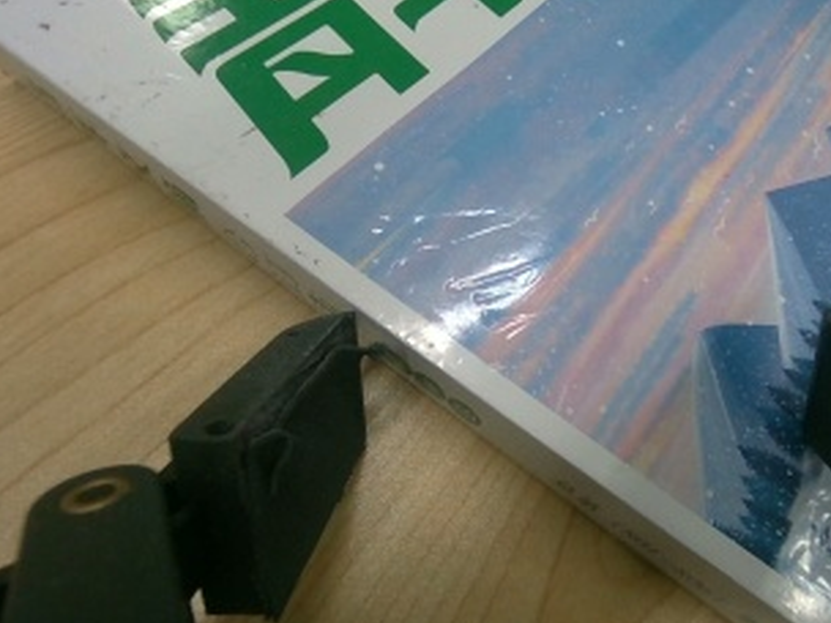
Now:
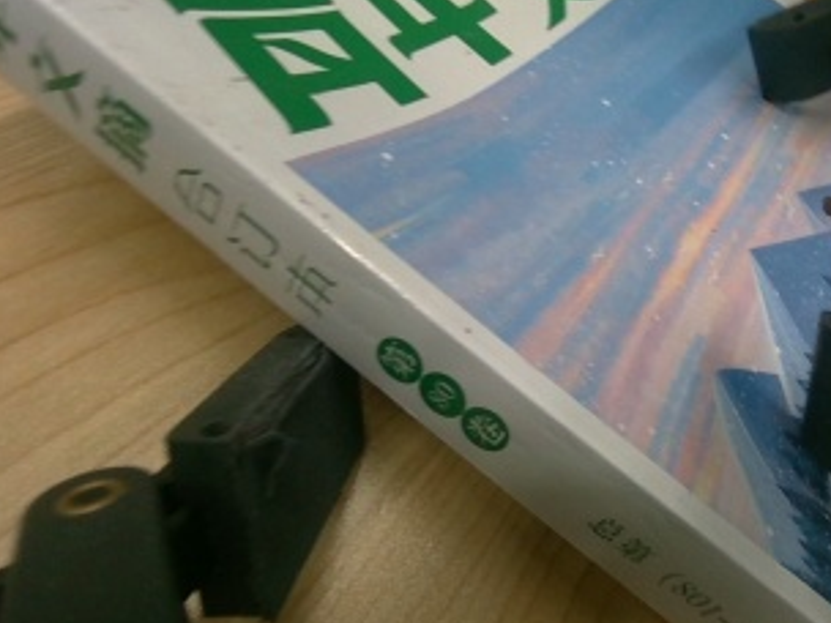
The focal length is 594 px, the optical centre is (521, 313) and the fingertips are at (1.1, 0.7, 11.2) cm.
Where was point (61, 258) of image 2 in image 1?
[96, 199]
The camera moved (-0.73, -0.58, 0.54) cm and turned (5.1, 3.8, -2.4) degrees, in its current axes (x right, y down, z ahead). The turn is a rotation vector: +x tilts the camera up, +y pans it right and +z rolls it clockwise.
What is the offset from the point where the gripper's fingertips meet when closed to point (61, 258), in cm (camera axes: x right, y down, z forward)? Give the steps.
Match in image 1: (96, 199)
Lens distortion: small
With the camera's turn undone = (96, 199) rotated by (-5.1, -3.8, 2.4) degrees = (45, 230)
Disparity in y = 230 - 258 = -28 px
Pixels from centre = 230 - 313 = -83 px
Depth = (focal length · move down - pixels from centre · move ahead) / disparity = (594 · (-0.58) - (-83) · 0.54) / (-28) = (-344.52 - (-44.82)) / (-28) = -299.7 / (-28) = 10.7 cm
Right of the camera = (x - centre x) · depth / focal length = (61 - 521) · 10.7 / 594 = -8.3 cm
Down from the camera = (y - centre y) · depth / focal length = (258 - 313) · 10.7 / 594 = -1.0 cm
Offset = (right, down, depth) - fingertips = (-8.3, -1.0, 10.7) - (1.1, 0.7, 11.2) = (-9.4, -1.7, -0.5) cm
Between the fingers? no
